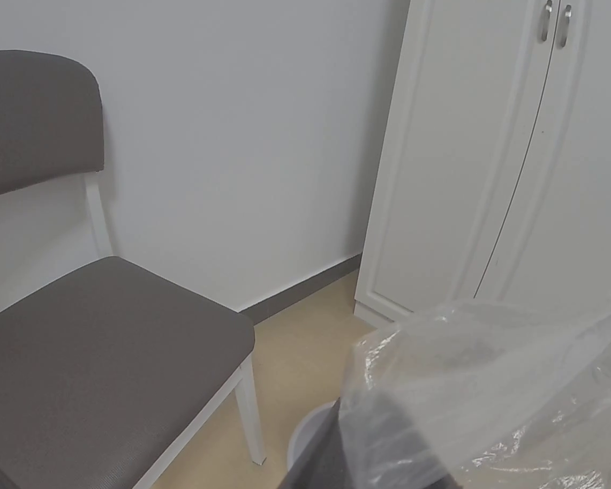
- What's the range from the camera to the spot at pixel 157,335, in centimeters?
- 34.0 cm, roughly.
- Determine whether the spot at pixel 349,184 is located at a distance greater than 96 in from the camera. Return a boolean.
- False
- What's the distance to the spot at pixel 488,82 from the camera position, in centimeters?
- Around 51.3 cm.
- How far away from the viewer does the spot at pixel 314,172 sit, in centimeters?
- Depth: 92.1 cm.
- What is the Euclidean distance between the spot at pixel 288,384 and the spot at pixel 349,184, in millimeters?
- Looks like 756 mm.
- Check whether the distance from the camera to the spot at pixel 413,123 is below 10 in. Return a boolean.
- False
